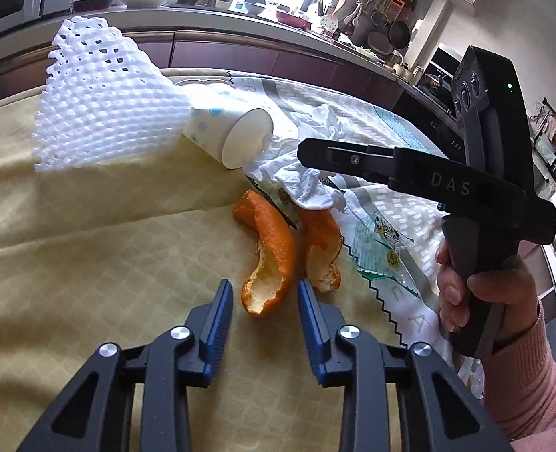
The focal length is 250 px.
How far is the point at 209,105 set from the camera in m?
0.15

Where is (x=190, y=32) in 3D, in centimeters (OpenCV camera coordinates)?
(-19.4, -44.3, 40.3)

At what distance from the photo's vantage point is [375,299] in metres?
0.16

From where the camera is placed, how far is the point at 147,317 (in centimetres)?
9.7

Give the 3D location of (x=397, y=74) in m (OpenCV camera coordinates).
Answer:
(0.851, -1.042, 1.317)

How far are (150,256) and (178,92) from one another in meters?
0.11

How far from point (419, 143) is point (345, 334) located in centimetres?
56.8

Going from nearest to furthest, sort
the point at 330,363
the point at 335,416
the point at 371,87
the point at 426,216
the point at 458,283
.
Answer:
1. the point at 330,363
2. the point at 335,416
3. the point at 458,283
4. the point at 426,216
5. the point at 371,87

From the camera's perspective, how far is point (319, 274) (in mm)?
143

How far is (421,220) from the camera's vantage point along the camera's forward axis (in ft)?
0.82

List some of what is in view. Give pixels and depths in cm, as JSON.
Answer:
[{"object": "cloth-covered table", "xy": [63, 265], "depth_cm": 9.0}]

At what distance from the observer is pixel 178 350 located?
0.224 feet

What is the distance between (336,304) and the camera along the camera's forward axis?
0.470 ft

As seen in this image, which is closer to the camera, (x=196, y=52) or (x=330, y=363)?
(x=330, y=363)

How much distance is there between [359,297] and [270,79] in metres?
0.34

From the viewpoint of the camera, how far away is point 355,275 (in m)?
0.16

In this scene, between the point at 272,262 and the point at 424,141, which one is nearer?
the point at 272,262

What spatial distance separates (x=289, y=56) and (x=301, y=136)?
603mm
